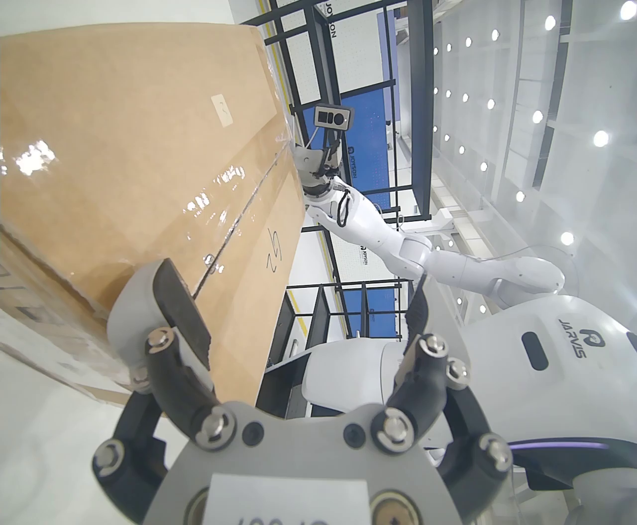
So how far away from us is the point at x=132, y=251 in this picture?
approx. 0.097 meters
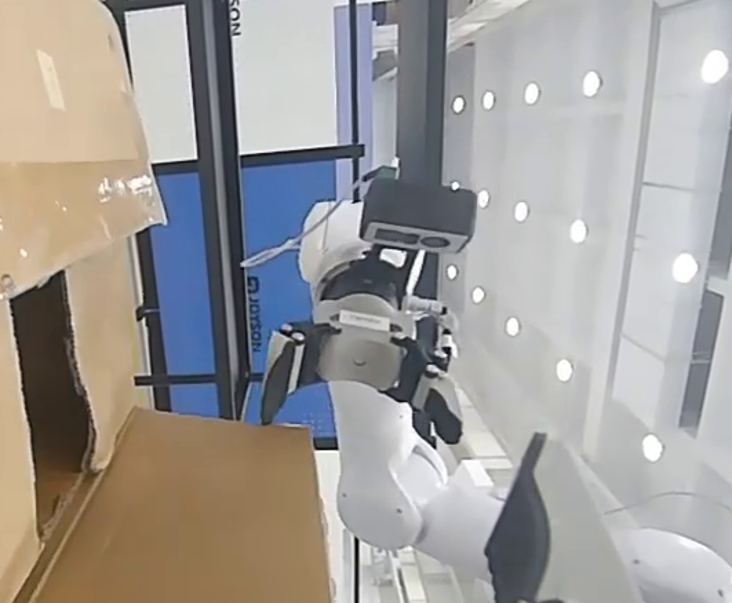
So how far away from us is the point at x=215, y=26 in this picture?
approx. 1.230 meters
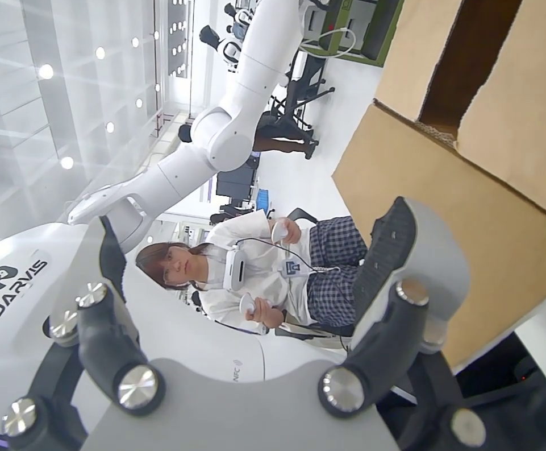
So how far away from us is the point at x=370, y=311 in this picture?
approx. 0.086 meters
